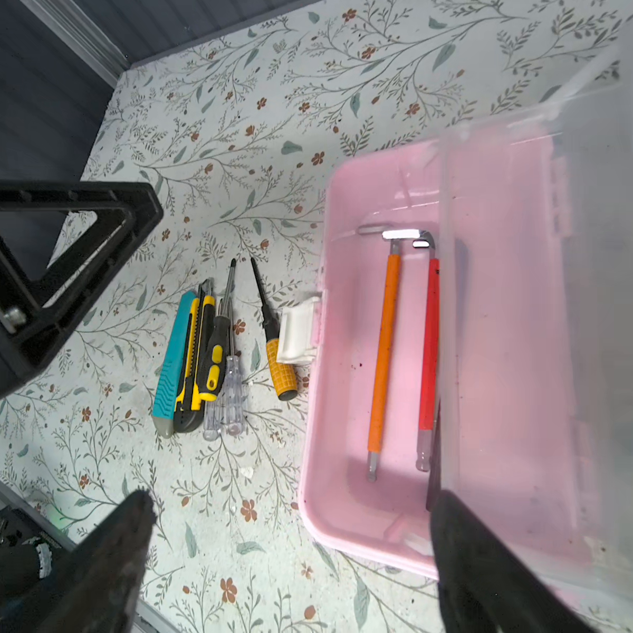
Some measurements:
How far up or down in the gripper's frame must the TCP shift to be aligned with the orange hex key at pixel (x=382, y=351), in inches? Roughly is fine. Down by 3 inches
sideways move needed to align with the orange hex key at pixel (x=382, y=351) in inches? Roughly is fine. Right by 3 inches
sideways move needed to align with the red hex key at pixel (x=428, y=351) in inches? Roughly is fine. Right by 4 inches
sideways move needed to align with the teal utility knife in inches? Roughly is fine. Left by 5 inches
